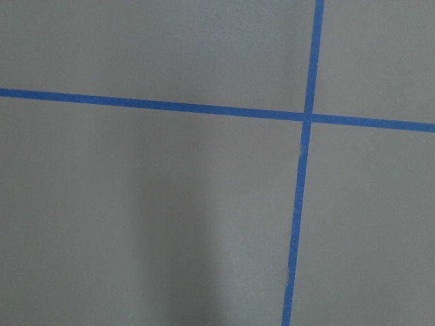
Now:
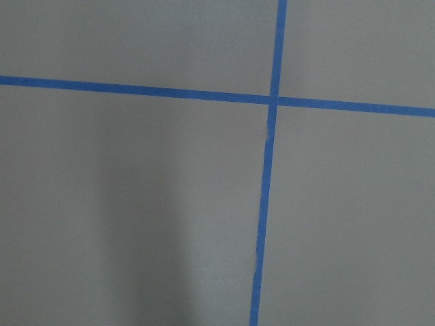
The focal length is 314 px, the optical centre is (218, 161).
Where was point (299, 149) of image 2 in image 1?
[332, 165]
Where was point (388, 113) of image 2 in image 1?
[423, 130]
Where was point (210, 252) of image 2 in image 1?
[242, 265]
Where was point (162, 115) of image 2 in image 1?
[198, 130]
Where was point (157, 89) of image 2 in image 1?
[194, 106]
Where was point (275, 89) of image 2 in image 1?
[309, 106]
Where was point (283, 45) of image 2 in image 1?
[317, 63]
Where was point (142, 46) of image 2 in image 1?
[181, 65]
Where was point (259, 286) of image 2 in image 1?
[291, 300]
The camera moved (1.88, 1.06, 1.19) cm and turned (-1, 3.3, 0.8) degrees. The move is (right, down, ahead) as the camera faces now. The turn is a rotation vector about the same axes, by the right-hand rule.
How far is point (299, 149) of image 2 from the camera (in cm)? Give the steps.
In image 1: (332, 165)
Lens distortion: small
Without the rotation = (332, 165) rotated by (1, -3.3, -0.8) degrees = (312, 158)
Parallax in x = 312 - 299 = 13 px
Pixels from centre = 312 - 218 = 94 px
Depth = (focal length * move right - pixels from centre * move ahead) / parallax = (314 * 1.88 - 94 * 1.19) / 13 = (590.32 - 111.86) / 13 = 478.46 / 13 = 36.8 cm
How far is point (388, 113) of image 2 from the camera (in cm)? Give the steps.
In image 1: (423, 130)
Lens distortion: small
Without the rotation = (423, 130) rotated by (1, -3.3, -0.8) degrees = (398, 123)
Parallax in x = 398 - 388 = 10 px
Pixels from centre = 398 - 218 = 180 px
Depth = (focal length * move right - pixels from centre * move ahead) / parallax = (314 * 1.88 - 180 * 1.19) / 10 = (590.32 - 214.2) / 10 = 376.12 / 10 = 37.6 cm
